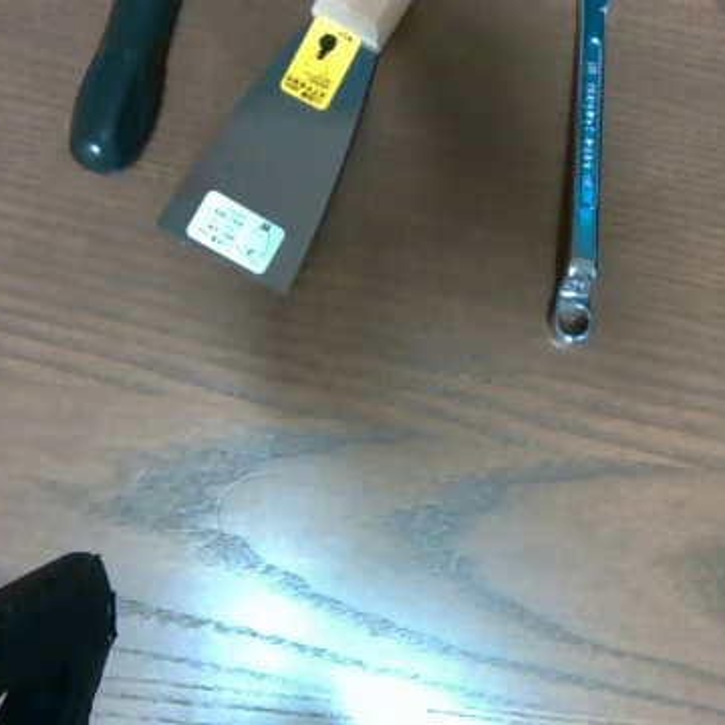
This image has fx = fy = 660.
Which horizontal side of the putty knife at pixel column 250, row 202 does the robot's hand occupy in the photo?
right
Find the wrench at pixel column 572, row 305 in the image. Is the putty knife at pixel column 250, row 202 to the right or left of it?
left
